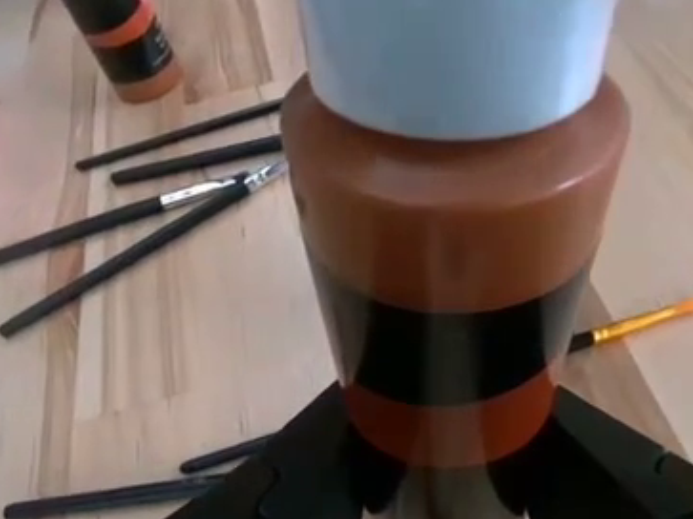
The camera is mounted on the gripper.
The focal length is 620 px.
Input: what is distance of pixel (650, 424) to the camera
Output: 16.6 centimeters
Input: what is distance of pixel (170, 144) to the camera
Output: 28.7 centimeters
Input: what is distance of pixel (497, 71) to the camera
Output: 4.6 centimeters
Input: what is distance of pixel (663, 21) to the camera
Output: 27.3 centimeters
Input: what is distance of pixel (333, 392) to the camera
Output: 9.5 centimeters
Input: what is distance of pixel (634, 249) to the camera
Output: 20.2 centimeters
